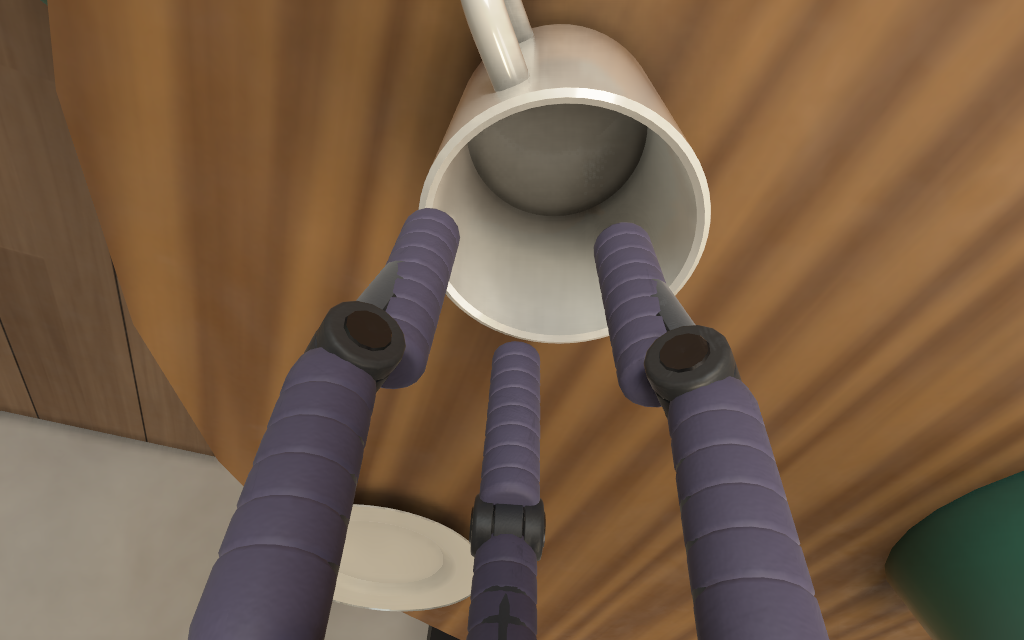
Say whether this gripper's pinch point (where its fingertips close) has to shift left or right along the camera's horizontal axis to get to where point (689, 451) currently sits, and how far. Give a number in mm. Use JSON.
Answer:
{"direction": "right", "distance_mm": 23}

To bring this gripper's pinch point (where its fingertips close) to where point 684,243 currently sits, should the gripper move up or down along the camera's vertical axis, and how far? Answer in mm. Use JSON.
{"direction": "up", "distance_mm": 23}

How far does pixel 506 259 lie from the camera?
0.220m

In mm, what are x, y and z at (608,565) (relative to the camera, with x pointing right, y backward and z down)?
(90, -495, 229)

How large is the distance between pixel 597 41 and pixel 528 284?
0.091 meters

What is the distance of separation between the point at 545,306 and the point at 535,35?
0.099 meters

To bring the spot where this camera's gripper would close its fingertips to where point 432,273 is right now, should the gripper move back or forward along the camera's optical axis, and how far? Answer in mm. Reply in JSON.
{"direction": "back", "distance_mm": 23}

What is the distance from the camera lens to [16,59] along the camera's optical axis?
3.200 feet

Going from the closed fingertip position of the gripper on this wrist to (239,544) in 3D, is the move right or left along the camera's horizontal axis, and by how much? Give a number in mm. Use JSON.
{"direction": "left", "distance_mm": 33}

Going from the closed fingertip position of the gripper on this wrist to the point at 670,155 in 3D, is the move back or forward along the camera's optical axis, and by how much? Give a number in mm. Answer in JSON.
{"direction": "forward", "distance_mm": 55}

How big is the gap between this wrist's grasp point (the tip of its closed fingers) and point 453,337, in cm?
19.2

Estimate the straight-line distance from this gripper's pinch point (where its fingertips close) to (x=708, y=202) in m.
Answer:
0.069

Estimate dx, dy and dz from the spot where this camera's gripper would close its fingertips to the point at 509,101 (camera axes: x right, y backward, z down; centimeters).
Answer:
(-0.3, -1.0, -5.5)

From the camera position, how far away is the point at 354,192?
25.9 cm

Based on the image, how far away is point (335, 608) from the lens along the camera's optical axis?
155.6cm

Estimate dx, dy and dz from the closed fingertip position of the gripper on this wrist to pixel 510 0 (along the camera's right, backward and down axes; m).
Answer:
(-0.003, -0.050, -0.106)

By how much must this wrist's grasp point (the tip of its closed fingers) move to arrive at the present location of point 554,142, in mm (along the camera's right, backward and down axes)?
(16, -103, -75)

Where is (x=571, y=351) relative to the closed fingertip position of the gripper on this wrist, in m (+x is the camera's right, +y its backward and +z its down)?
(0.033, -0.191, 0.021)

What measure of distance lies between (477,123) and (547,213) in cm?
11.5

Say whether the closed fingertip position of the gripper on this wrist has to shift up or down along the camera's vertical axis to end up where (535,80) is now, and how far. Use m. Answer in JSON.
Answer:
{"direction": "up", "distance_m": 0.064}
